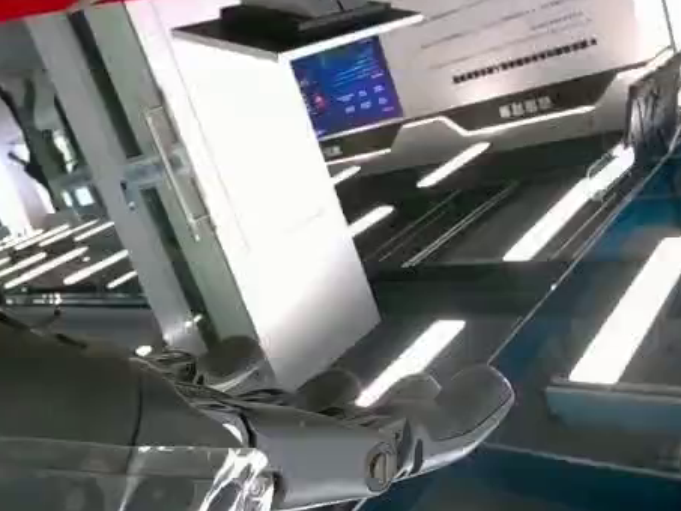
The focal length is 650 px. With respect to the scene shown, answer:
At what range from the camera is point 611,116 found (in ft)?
18.47

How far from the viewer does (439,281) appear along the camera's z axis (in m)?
4.26

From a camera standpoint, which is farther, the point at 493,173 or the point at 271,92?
the point at 493,173

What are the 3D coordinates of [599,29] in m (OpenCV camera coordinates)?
(2.364, -2.069, 5.790)

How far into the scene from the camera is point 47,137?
4177 mm

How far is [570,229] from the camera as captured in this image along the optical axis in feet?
13.61

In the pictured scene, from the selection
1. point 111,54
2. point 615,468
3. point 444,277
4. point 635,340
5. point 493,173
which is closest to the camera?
point 615,468

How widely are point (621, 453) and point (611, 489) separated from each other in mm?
342

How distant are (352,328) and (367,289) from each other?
0.919 feet

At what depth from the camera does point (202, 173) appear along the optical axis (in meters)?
3.31

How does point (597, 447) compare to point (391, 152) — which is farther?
point (391, 152)

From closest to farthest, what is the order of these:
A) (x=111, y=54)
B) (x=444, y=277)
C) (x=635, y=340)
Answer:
(x=635, y=340) < (x=111, y=54) < (x=444, y=277)

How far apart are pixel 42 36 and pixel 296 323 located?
7.222 ft

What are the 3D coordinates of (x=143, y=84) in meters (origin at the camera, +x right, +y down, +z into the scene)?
(-0.998, -0.868, 3.257)

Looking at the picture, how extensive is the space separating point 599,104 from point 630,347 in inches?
146.71

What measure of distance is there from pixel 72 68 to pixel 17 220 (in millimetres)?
1290

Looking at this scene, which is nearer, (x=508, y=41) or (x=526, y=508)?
(x=526, y=508)

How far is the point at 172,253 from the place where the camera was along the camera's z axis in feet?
12.26

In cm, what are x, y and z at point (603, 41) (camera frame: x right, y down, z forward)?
(241.1, -196.4, 581.1)

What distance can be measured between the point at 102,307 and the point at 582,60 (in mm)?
4697

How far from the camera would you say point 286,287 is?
3665mm

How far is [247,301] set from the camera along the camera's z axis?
11.356 feet

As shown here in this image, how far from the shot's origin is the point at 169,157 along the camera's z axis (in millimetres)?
3370
